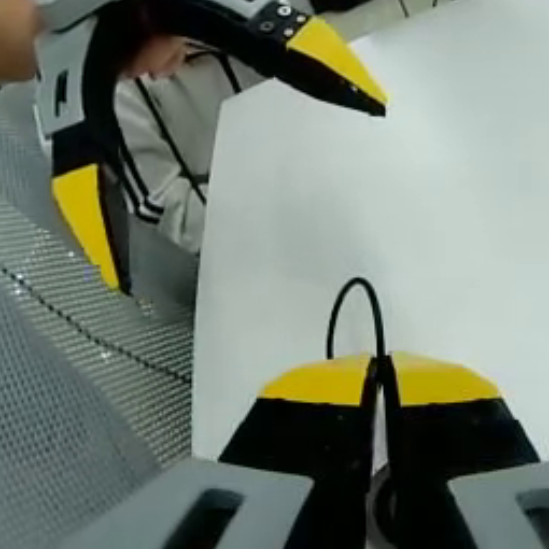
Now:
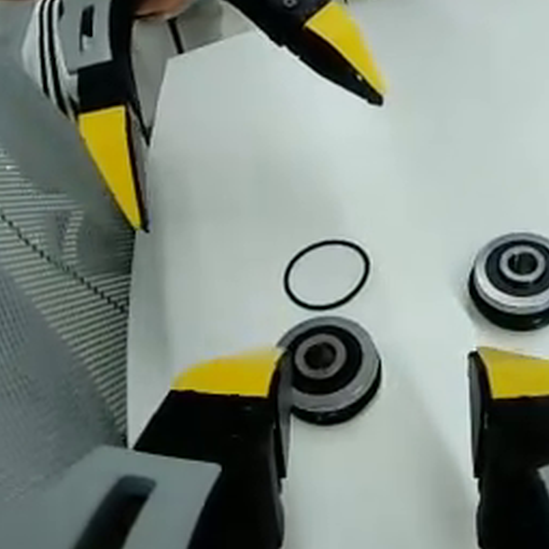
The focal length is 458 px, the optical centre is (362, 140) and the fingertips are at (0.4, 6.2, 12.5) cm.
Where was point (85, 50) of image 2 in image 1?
[60, 115]
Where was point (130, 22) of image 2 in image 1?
[112, 79]
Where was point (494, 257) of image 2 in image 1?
out of view
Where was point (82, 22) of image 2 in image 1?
[58, 88]
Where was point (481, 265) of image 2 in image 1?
out of view
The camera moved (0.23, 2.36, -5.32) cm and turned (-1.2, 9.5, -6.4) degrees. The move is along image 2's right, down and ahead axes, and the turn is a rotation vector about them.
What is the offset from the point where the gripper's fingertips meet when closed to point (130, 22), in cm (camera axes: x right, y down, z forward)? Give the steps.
Match in image 1: (112, 79)
Lens distortion: too large to triangulate
Depth ≈ 18.8 cm
Right of the camera ≈ -10.8 cm
Down from the camera ≈ -5.5 cm
Offset = (right, down, depth) − fingertips = (-10.8, -5.5, 18.8) − (0.4, 6.2, 12.5) = (-11.2, -11.7, 6.3) cm
Between the fingers? no
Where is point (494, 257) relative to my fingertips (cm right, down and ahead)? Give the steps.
Match in image 1: out of view, so can't triangulate
Depth ≈ 18.6 cm
Right of the camera ≈ 5.6 cm
Down from the camera ≈ 5.0 cm
Offset = (right, down, depth) − fingertips = (5.6, 5.0, 18.6) − (0.4, 6.2, 12.5) = (5.2, -1.2, 6.1) cm
Between the fingers? no
